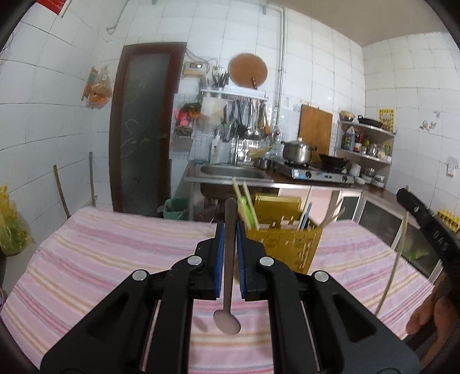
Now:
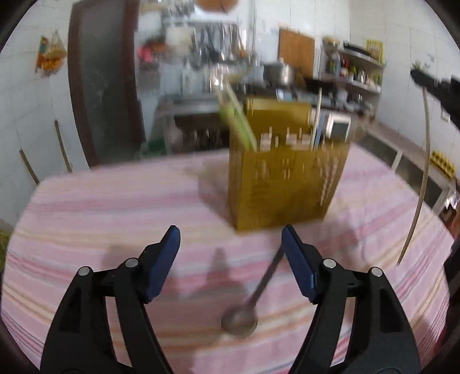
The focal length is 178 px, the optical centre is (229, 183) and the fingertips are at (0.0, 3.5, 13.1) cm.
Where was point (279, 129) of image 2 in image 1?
[277, 215]
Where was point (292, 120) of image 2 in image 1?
[287, 209]
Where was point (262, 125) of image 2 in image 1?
[265, 211]
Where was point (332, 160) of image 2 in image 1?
[309, 239]
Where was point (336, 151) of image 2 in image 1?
[311, 233]
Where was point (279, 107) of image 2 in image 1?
[279, 199]
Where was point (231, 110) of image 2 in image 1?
[242, 200]
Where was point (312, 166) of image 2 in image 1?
[295, 243]
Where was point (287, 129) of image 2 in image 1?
[282, 217]
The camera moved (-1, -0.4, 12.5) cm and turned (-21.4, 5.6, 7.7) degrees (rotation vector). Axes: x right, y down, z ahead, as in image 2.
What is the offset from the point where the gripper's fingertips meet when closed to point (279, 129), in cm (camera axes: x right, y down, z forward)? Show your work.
In image 1: (277, 215)
Lens distortion: small
Corrected for the turn = (277, 215) rotated by (21.4, -5.6, -7.7) degrees = (258, 142)
Shift in x = 258 − 279 = -21 px
Pixels from centre = 258 − 229 = 29 px
Depth = (focal length × move right − pixels from centre × move ahead) / shift = (178 × (-1) − 29 × 12.5) / (-21) = (-178 − 362.5) / (-21) = -540.5 / (-21) = 25.7 cm
Right of the camera ≈ 7.6 cm
Down from the camera ≈ -8.3 cm
Offset = (right, down, depth) − fingertips = (7.6, -8.3, 25.7) − (0.0, 3.5, 13.1) = (7.6, -11.8, 12.6) cm
Between the fingers? no
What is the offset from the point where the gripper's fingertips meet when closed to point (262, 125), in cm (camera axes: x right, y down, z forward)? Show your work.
In image 1: (265, 211)
Lens distortion: small
Corrected for the turn = (265, 211) rotated by (21.4, -5.6, -7.7) degrees = (246, 140)
Shift in x = 246 − 262 = -16 px
Pixels from centre = 246 − 229 = 17 px
Depth = (focal length × move right − pixels from centre × move ahead) / shift = (178 × (-1) − 17 × 12.5) / (-16) = (-178 − 212.5) / (-16) = -390.5 / (-16) = 24.4 cm
Right of the camera ≈ 4.7 cm
Down from the camera ≈ -8.3 cm
Offset = (right, down, depth) − fingertips = (4.7, -8.3, 24.4) − (0.0, 3.5, 13.1) = (4.7, -11.8, 11.3) cm
Between the fingers? no
